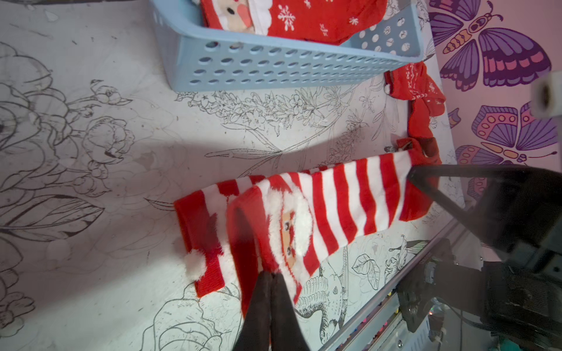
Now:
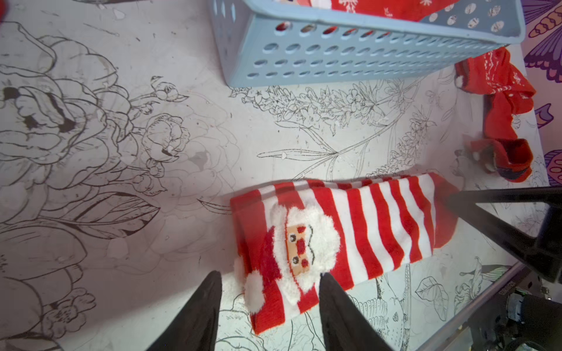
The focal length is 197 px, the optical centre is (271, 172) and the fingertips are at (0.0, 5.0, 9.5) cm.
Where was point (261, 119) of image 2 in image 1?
[208, 122]
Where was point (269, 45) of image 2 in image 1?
[203, 58]
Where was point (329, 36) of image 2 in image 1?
[257, 52]
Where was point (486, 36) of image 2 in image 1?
[390, 56]
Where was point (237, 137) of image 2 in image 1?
[184, 139]
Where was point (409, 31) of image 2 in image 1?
[324, 51]
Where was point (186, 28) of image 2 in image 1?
[127, 33]
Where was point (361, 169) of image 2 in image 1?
[303, 165]
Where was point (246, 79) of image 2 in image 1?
[189, 85]
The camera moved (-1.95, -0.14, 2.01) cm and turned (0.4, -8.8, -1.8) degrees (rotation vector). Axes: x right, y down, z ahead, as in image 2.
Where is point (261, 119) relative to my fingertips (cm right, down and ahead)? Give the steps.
In image 1: (208, 122)
Lens distortion: small
With the camera's turn undone = (208, 122) rotated by (-0.4, 8.8, 1.8) degrees = (242, 124)
Disparity in x = 242 − 261 = -19 px
Pixels from centre = 242 − 271 = -29 px
Depth = (focal length × move right − pixels from centre × move ahead) ÷ disparity = (197 × (-1.95) − (-29) × 2.01) ÷ (-19) = (-384.15 − (-58.29)) ÷ (-19) = -325.86 ÷ (-19) = 17.2 cm
Right of the camera ≈ -0.8 cm
Down from the camera ≈ -4.3 cm
From the fingertips = (right, down, depth) − fingertips = (-0.8, -4.3, 17.2) − (0.0, 5.0, 9.5) = (-0.8, -9.3, 7.7) cm
Between the fingers? no
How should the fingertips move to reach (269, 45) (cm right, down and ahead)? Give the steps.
In image 1: (203, 58)
Lens distortion: small
With the camera's turn undone = (203, 58) rotated by (-0.4, 8.8, 1.8) degrees = (239, 63)
Disparity in x = 239 − 269 = -30 px
Pixels from centre = 239 − 271 = -32 px
Depth = (focal length × move right − pixels from centre × move ahead) ÷ disparity = (197 × (-1.95) − (-32) × 2.01) ÷ (-30) = (-384.15 − (-64.32)) ÷ (-30) = -319.83 ÷ (-30) = 10.7 cm
Right of the camera ≈ -0.1 cm
Down from the camera ≈ -6.4 cm
From the fingertips = (right, down, depth) − fingertips = (-0.1, -6.4, 10.7) − (0.0, 5.0, 9.5) = (-0.1, -11.4, 1.2) cm
Between the fingers? no
